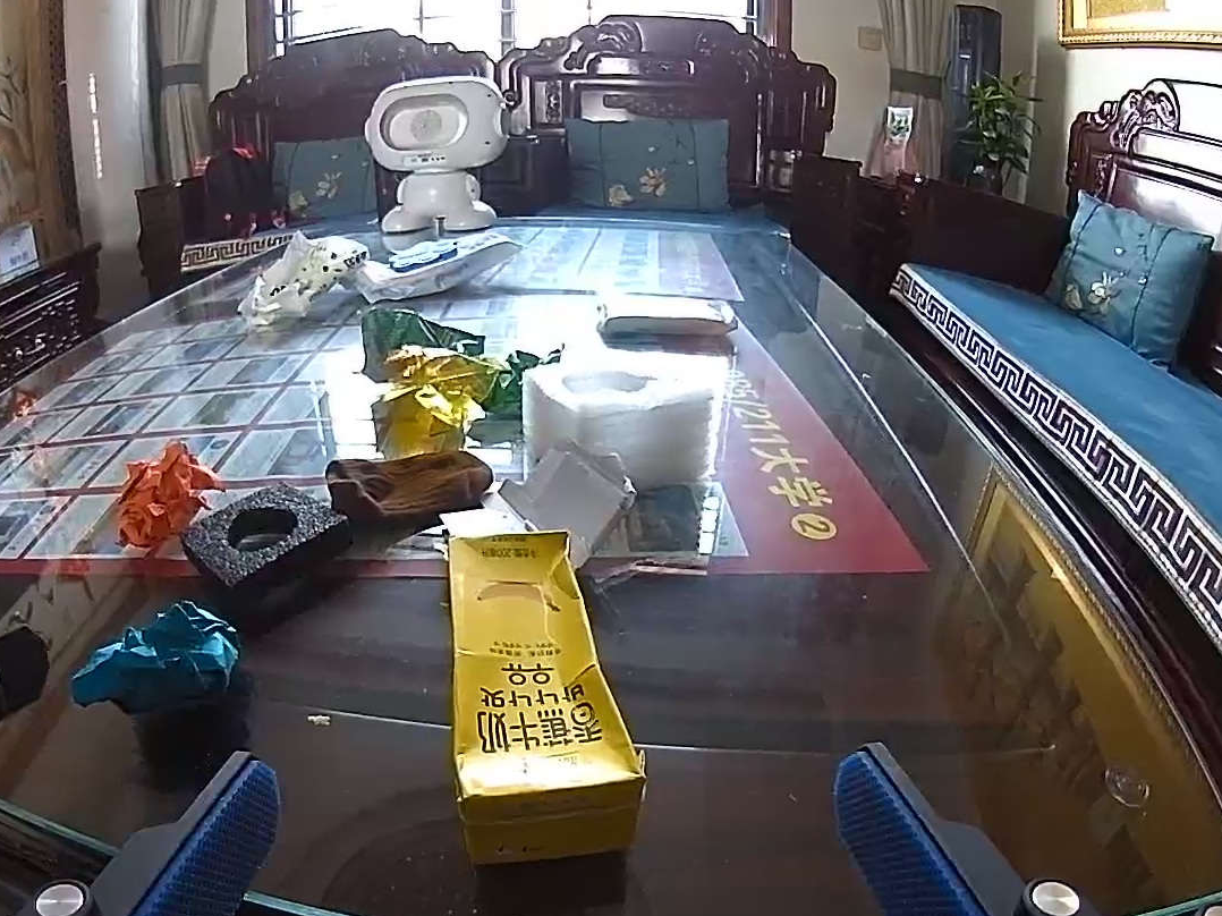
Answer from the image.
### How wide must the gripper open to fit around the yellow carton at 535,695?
2 in.

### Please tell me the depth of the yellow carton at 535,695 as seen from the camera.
8 in.

